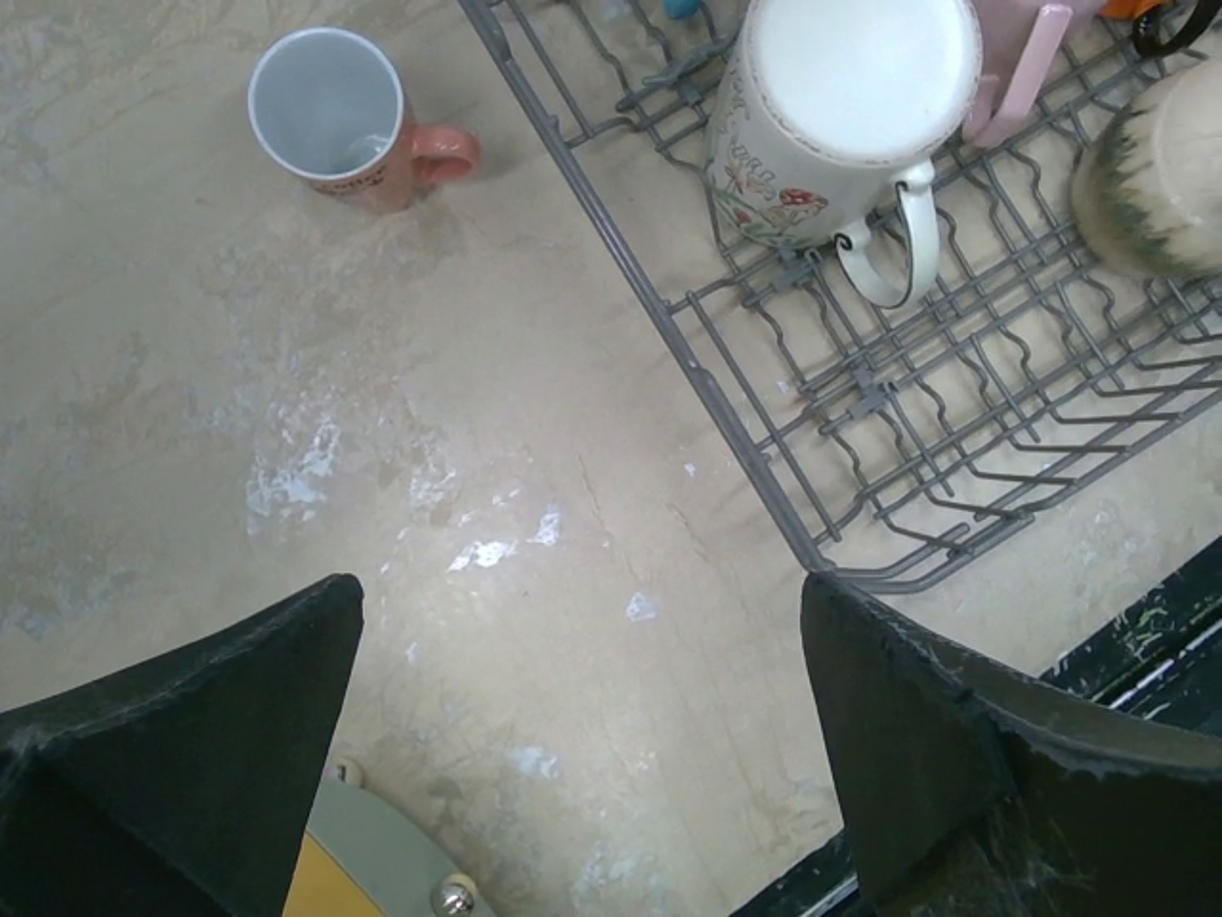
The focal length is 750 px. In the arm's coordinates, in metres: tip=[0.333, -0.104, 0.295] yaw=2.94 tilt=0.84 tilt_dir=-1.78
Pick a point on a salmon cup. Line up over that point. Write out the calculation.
Salmon cup: at (337, 119)
Going straight down, the gripper lands at: (600, 513)
Offset right in the picture ≈ -0.138 m
Offset up in the picture ≈ 0.210 m
Picture right, in the arm's axes = (cos(yaw), sin(yaw)) = (cos(2.94), sin(2.94)) = (-0.980, 0.200)
Picture up, in the arm's axes = (-sin(yaw), cos(yaw)) = (-0.200, -0.980)
Move = offset right × picture right + offset up × picture up = -0.138 × (-0.980, 0.200) + 0.210 × (-0.200, -0.980) = (0.093, -0.233) m
New position = tip + move = (0.333, -0.104) + (0.093, -0.233) = (0.426, -0.337) m
Distance to move = √(0.093² + (-0.233)²) = 0.251 m
Lined up before moving (within 0.02 m)? 0.251 ≥ 0.02, so no
